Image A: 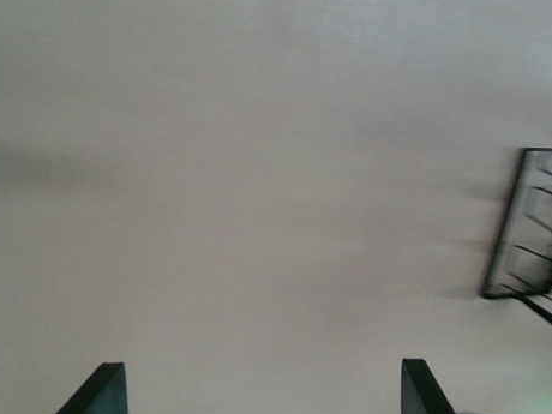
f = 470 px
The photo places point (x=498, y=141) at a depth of 22.6 inches.
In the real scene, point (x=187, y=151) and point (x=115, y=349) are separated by 9.9 inches, point to point.
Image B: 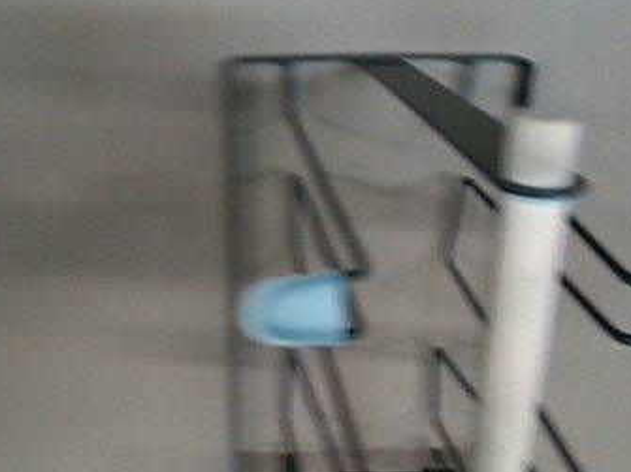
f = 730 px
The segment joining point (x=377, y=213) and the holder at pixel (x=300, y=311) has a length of 6.6 inches.
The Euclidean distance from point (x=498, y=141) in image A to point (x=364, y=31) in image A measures 9.3 inches.
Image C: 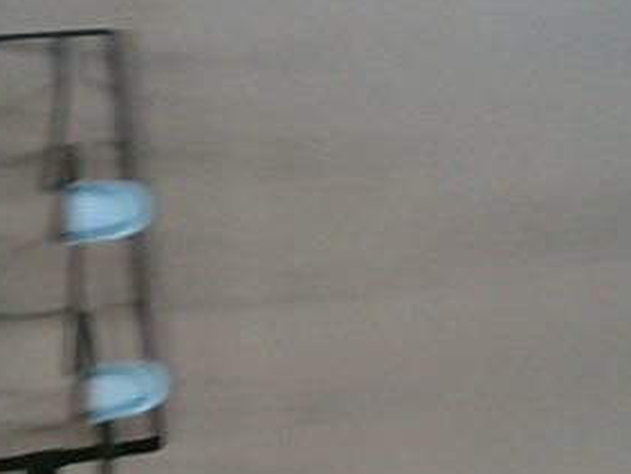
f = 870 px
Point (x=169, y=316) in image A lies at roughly 21.6 inches from the camera.
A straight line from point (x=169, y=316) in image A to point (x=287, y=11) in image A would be 14.1 inches long.
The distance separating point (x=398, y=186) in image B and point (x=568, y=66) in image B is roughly 3.6 inches.
